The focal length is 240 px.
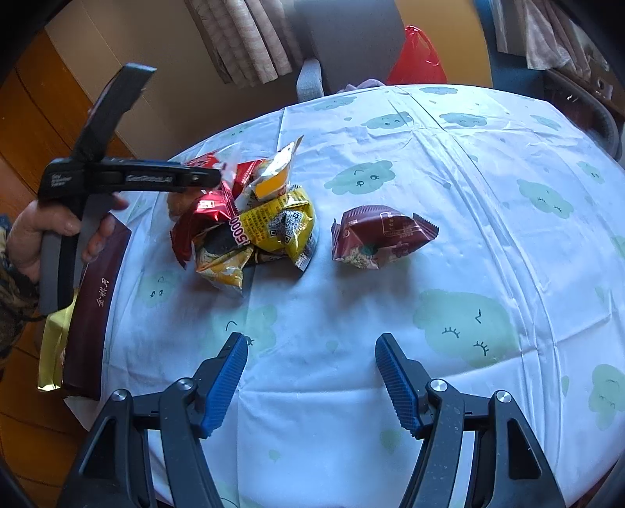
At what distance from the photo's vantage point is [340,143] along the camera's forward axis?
24.4 cm

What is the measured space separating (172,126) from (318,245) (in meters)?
1.63

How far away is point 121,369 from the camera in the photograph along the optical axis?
0.566ft

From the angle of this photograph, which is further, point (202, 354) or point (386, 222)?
point (202, 354)

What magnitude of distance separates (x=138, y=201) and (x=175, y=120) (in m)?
1.23

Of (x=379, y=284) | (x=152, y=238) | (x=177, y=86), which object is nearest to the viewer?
(x=379, y=284)

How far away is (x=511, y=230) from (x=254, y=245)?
0.20 metres

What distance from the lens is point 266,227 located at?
0.17 metres

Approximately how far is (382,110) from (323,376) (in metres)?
0.33

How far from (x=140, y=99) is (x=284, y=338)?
1759 millimetres

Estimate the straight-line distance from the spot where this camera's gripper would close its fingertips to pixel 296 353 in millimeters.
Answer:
18

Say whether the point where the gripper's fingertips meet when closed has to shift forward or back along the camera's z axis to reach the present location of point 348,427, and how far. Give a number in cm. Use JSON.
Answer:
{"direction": "back", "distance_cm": 2.2}

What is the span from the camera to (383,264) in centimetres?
14.0

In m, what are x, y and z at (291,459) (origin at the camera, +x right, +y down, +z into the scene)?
(-0.011, 0.104, 0.104)

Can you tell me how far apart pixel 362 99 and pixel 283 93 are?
1018 millimetres

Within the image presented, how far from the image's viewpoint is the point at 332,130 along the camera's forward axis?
26.5cm

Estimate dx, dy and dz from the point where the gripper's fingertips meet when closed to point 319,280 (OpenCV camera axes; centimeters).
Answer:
(0.5, -3.1, 3.2)

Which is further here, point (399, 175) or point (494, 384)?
point (399, 175)

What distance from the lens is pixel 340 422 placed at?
110 millimetres

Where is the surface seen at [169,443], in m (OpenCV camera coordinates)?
(-0.035, 0.043, 0.041)

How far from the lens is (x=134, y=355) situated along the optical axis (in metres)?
0.18

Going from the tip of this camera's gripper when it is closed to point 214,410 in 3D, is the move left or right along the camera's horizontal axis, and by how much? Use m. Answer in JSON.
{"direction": "left", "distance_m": 0.032}

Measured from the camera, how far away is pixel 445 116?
22.4 cm

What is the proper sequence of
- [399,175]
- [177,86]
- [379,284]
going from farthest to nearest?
[177,86] > [399,175] > [379,284]

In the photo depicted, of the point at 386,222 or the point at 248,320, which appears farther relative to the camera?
the point at 248,320

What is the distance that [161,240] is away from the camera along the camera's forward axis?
10.12 inches

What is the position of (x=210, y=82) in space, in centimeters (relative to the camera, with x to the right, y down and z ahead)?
(-55.2, -105.4, 92.7)
